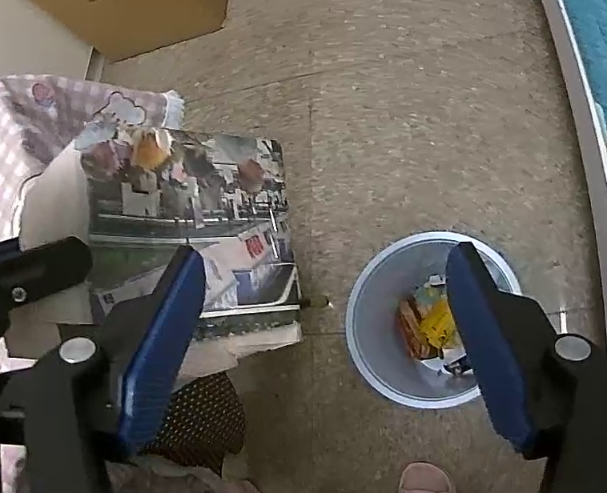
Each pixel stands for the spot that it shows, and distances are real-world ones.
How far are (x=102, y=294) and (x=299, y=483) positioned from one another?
909mm

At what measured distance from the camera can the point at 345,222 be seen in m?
1.020

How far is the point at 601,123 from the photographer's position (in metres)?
0.467

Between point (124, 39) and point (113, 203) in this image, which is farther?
point (124, 39)

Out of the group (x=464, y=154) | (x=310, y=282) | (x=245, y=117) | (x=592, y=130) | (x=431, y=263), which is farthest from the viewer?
(x=245, y=117)

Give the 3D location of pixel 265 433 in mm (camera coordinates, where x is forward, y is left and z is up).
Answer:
(1004, 82, -405)

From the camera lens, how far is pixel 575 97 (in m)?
0.569

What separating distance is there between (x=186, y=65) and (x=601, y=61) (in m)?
1.119

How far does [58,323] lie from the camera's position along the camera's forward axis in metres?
0.176

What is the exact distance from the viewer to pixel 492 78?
937mm

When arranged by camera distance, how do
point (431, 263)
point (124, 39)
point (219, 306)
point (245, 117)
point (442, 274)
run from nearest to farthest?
point (219, 306), point (431, 263), point (442, 274), point (245, 117), point (124, 39)

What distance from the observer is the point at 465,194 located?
926mm

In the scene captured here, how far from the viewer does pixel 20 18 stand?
1100mm

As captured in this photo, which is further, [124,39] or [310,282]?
[124,39]

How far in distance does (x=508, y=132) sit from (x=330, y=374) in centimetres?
59.9

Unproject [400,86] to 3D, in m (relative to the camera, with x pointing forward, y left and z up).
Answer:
(1.023, -0.213, 0.345)

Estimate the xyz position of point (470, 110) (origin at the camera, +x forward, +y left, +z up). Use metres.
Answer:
(0.949, -0.345, 0.272)

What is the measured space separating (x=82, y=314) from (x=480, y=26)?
105.0 cm

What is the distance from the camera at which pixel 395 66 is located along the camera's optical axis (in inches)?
40.88

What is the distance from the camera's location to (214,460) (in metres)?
0.826

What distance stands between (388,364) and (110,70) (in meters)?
1.257

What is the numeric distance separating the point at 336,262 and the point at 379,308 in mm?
245

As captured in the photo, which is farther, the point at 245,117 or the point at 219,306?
the point at 245,117
